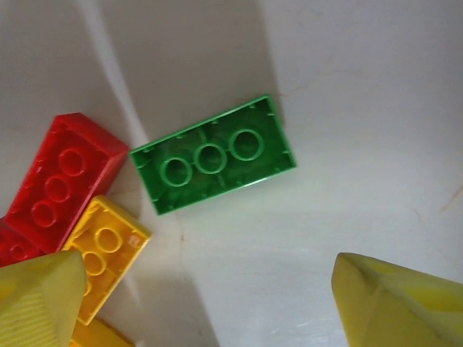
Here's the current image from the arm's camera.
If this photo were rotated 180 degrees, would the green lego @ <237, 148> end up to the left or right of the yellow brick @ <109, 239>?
Left.

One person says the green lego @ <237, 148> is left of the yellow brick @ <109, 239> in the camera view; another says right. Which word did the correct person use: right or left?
Right.

